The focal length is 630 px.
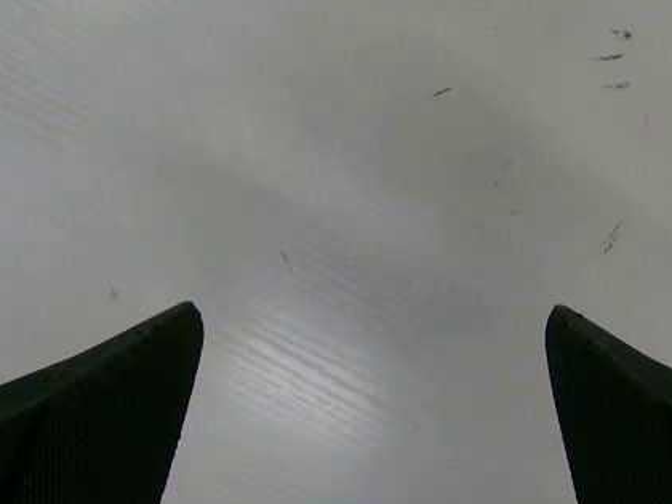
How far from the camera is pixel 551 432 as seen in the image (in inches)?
13.26

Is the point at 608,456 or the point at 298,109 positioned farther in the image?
the point at 298,109

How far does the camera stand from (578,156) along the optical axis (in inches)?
11.08

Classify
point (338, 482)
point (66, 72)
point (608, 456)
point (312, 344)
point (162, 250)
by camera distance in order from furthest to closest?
point (338, 482) → point (312, 344) → point (162, 250) → point (66, 72) → point (608, 456)

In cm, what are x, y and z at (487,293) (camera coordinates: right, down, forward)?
(7.3, 2.0, 29.9)

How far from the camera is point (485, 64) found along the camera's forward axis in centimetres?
26.0

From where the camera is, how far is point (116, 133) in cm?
24.8

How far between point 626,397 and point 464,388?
229mm

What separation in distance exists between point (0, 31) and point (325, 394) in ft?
0.653

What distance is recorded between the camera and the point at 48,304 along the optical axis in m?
0.267

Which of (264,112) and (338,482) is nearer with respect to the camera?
(264,112)

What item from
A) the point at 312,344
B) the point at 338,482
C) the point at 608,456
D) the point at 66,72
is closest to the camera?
the point at 608,456

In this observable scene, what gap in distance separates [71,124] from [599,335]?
0.207m

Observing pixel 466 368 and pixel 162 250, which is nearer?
pixel 162 250

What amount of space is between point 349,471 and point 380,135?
0.564 ft

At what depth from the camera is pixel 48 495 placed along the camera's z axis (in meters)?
0.090

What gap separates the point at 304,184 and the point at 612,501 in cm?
18.9

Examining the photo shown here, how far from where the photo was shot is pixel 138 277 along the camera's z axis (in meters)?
0.269

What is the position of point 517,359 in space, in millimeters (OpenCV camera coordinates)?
(93, 55, 316)

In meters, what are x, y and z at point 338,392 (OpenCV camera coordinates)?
(0.002, 0.068, 0.305)

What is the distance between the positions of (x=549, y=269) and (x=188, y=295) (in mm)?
169

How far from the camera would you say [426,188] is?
0.903 ft

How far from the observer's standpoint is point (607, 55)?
267 millimetres
